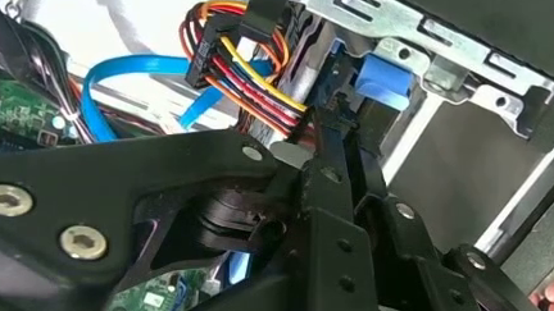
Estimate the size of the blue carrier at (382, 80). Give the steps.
Real size ≈ 1.7 cm
Edges: (359, 71), (409, 92)
Apparent size = √((409 − 359)² + (92 − 71)²) = 54 px
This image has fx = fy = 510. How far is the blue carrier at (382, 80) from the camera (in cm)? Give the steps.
Depth = focal length × real size ÷ apparent size = 510 × 1.7 ÷ 54 = 16.1 cm
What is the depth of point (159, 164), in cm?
9.2
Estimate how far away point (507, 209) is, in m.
0.170
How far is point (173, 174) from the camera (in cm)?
9.2
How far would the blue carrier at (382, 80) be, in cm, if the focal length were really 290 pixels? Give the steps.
Depth = focal length × real size ÷ apparent size = 290 × 1.7 ÷ 54 = 9.1 cm
